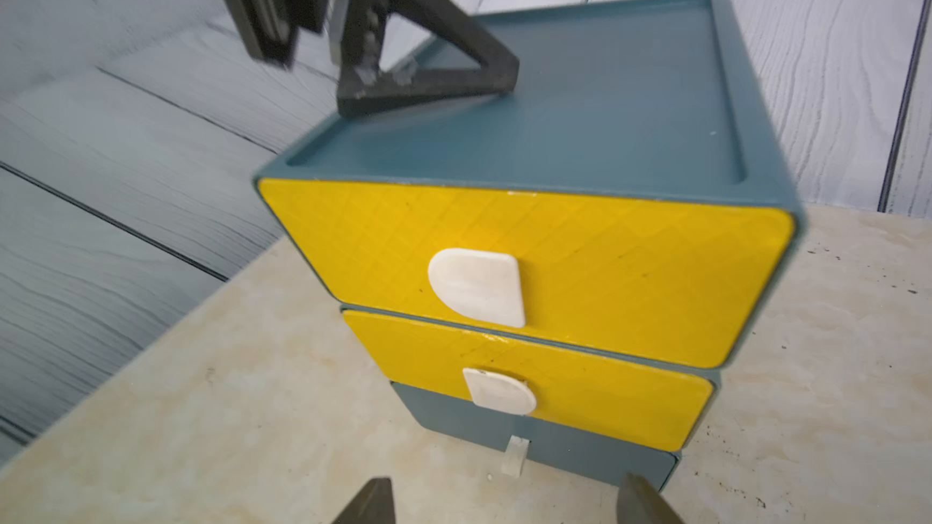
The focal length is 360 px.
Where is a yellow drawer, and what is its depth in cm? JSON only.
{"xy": [642, 277], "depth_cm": 11.6}
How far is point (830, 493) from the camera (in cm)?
23.0
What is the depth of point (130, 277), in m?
0.433
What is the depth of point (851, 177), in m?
0.400
